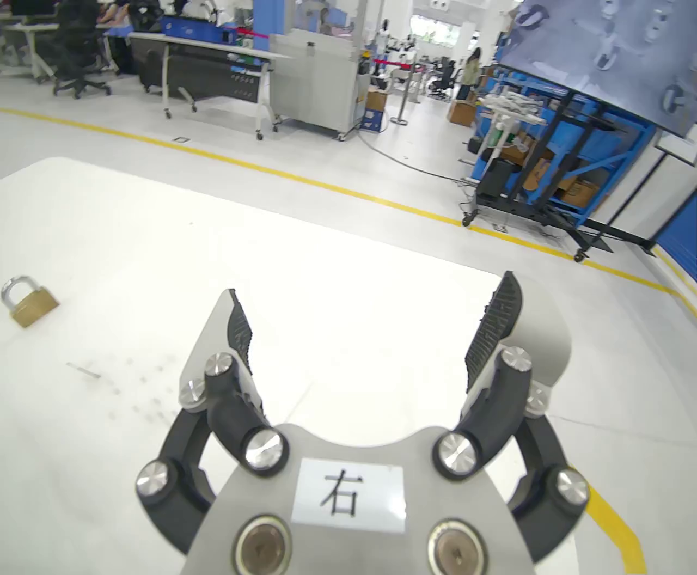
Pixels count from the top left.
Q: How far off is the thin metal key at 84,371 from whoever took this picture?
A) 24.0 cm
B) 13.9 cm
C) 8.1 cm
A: A
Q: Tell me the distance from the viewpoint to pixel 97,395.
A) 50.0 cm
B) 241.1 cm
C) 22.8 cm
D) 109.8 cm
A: C
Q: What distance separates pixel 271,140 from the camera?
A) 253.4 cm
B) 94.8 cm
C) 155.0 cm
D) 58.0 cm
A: A
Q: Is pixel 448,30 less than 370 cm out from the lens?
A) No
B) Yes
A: A
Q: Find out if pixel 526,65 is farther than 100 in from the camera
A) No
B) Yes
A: A
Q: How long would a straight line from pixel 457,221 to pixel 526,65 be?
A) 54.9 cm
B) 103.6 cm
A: B
